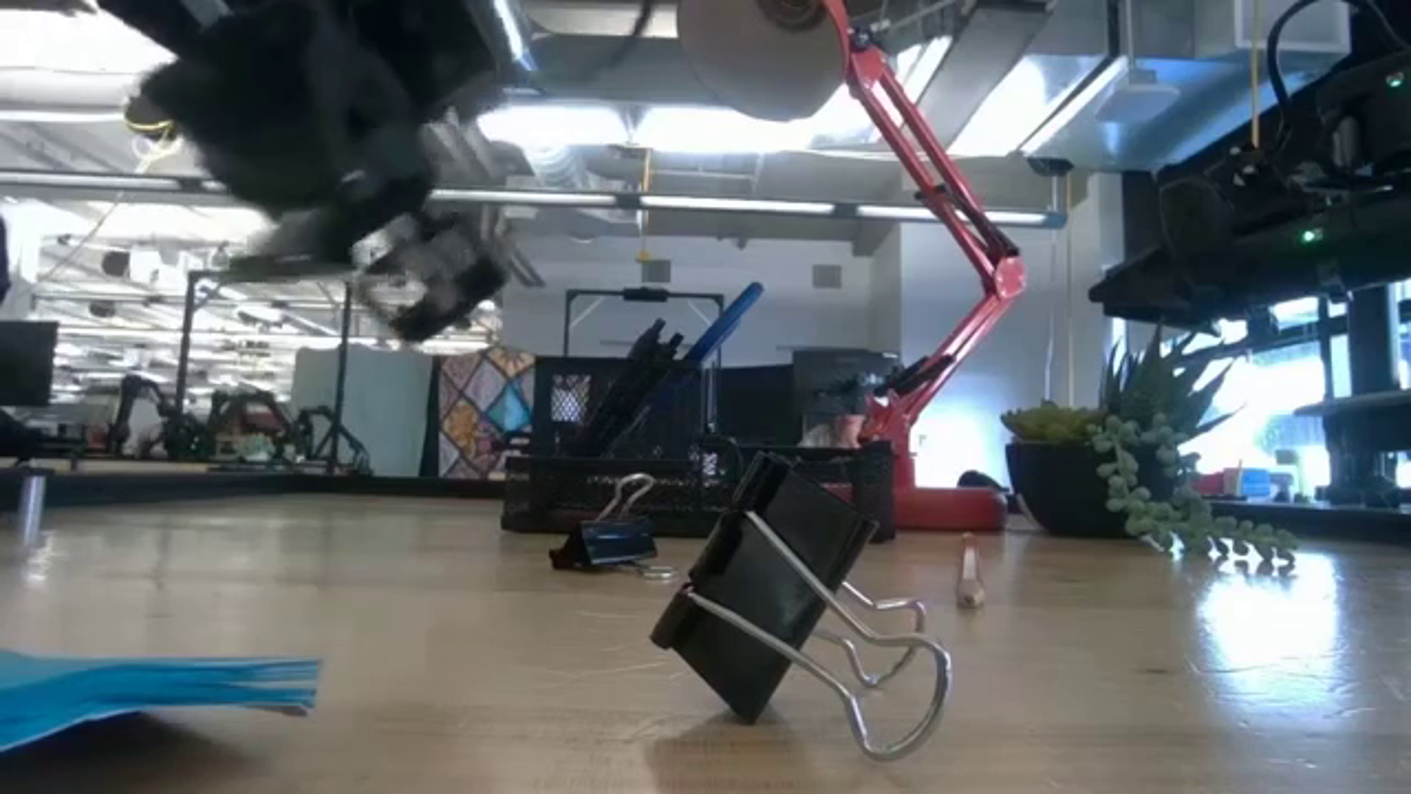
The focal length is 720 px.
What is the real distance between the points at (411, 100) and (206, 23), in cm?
7.1
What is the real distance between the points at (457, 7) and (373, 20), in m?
0.03
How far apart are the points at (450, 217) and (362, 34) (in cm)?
7.2
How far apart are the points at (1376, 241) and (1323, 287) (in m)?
0.04
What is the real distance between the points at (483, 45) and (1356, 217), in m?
0.50
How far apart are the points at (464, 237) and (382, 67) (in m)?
0.07
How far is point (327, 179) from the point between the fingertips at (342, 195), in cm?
0.5
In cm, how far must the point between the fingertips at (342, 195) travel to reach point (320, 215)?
1.5
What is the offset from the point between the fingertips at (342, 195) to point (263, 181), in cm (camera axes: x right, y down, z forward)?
-3.1, -0.8, 1.6
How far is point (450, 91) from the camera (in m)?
0.28
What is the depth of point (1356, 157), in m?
0.44
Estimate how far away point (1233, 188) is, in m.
0.49
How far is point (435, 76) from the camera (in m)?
0.28
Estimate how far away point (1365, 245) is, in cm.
42.9
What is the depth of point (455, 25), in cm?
26.7
